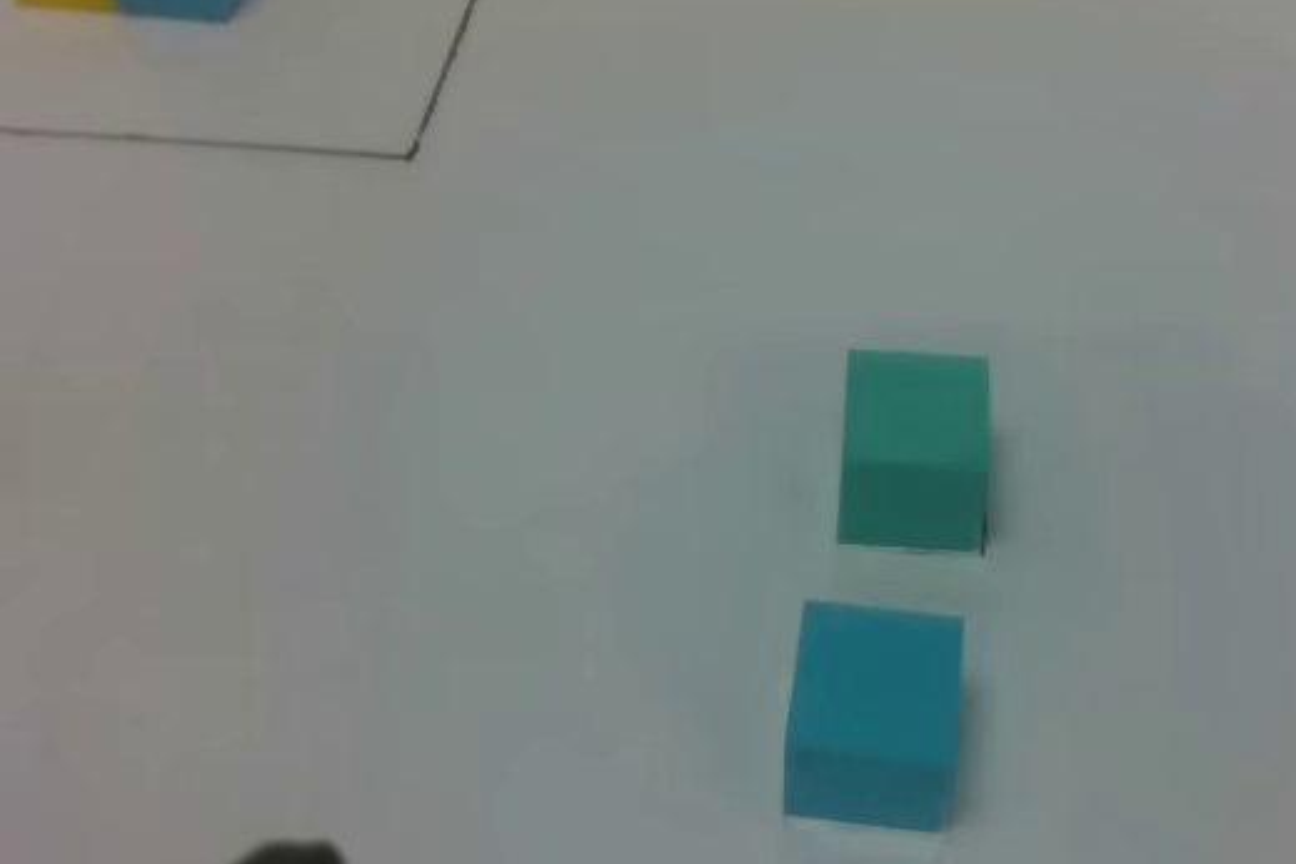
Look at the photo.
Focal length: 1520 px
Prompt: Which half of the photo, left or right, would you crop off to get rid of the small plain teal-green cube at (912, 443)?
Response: right

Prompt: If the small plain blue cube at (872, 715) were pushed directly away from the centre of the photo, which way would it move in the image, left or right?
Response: right

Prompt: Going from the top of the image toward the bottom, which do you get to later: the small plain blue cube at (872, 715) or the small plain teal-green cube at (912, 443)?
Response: the small plain blue cube

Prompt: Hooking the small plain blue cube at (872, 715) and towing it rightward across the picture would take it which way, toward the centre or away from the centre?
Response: away from the centre

